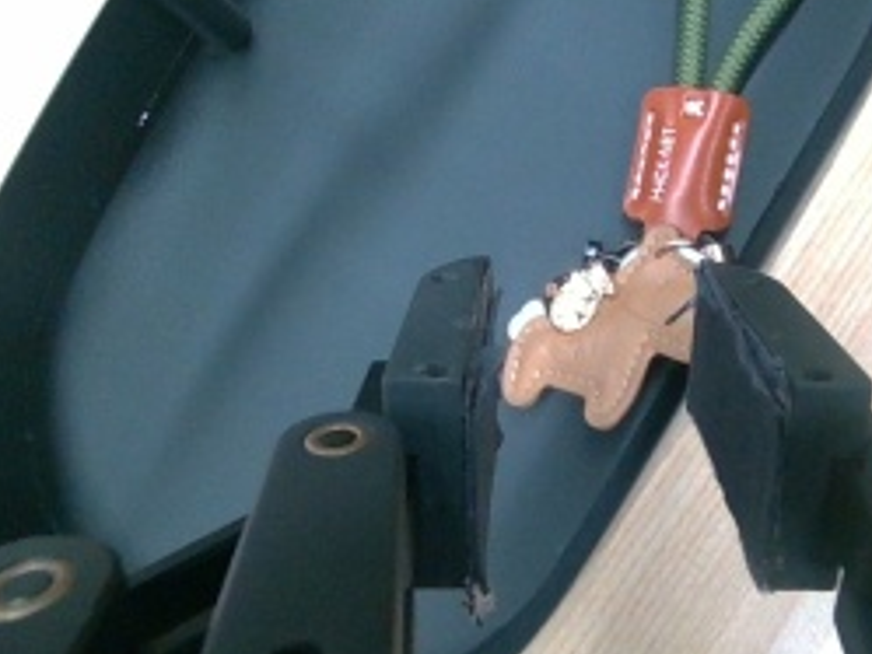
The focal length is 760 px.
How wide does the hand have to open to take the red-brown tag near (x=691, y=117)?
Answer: 2.4 cm
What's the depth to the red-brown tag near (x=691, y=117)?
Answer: 18.0 cm
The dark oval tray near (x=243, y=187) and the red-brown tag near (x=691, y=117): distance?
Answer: 11.5 cm
